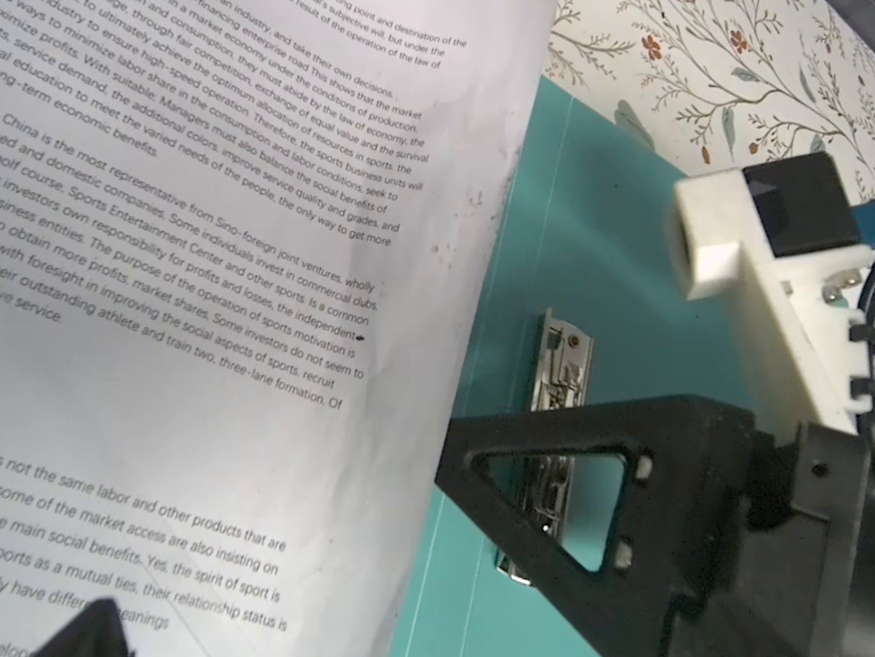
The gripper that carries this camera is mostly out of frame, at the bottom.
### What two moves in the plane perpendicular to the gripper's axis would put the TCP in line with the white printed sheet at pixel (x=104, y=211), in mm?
Go 90 mm left and 23 mm up.

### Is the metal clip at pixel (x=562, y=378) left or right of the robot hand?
Hmm, right.

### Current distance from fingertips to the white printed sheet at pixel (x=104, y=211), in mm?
Distance is 146 mm.

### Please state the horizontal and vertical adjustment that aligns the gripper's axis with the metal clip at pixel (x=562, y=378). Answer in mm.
You'd move 64 mm right and 57 mm down.

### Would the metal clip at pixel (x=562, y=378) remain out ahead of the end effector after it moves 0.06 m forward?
Yep

